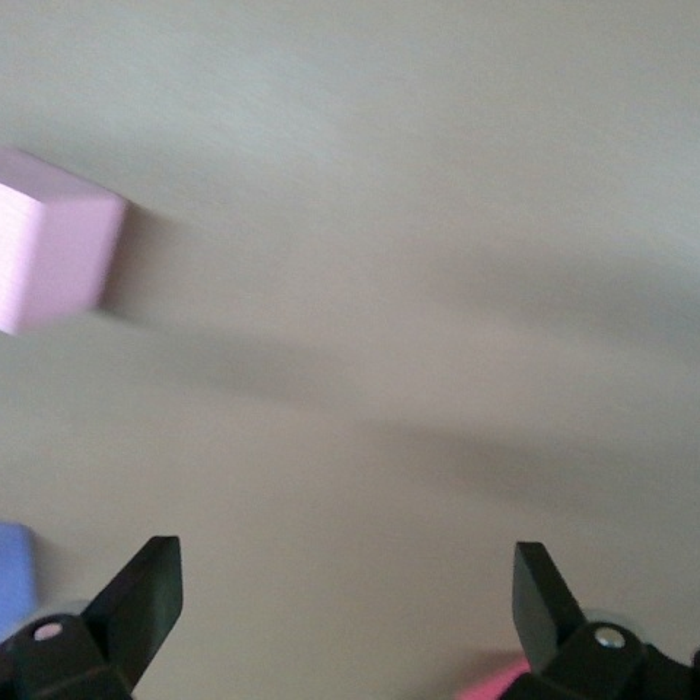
If you cut the picture in two and binned the half without the pink block at column 15, row 234, which half, right or left, did you bin?
A: right B: left
A: right
If only the right half of the picture were blacked out, would the pink block at column 15, row 234 be mostly blacked out too?
A: no B: yes
A: no
